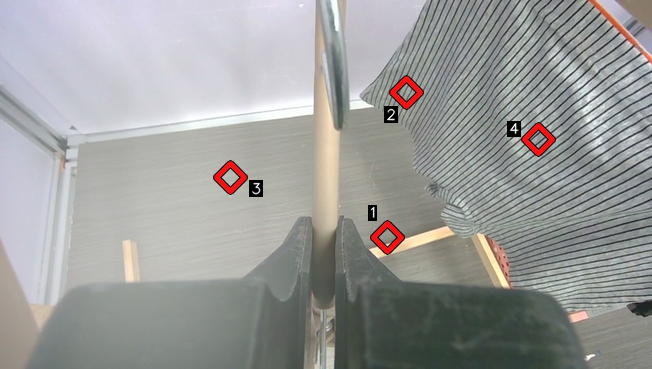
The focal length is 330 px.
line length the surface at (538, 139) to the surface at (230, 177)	50.3 cm
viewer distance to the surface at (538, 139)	28.0 cm
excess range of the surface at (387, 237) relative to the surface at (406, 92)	22.0 cm
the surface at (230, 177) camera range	63.0 cm
